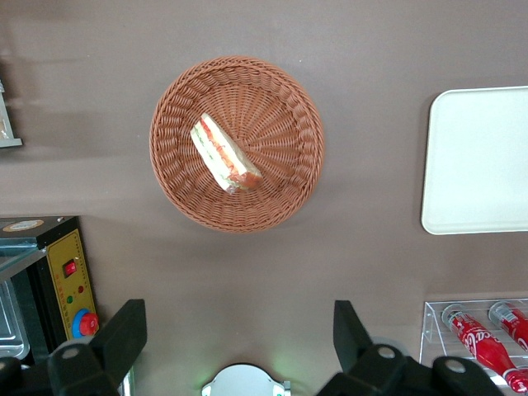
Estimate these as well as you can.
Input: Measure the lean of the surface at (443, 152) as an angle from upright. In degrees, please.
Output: ~90 degrees
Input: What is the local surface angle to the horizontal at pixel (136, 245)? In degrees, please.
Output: ~0 degrees
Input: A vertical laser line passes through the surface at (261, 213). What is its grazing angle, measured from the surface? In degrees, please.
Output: ~38 degrees
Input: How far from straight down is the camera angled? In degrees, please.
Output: ~15 degrees
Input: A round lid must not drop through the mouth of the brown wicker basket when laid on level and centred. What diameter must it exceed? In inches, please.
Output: ~10.8 inches
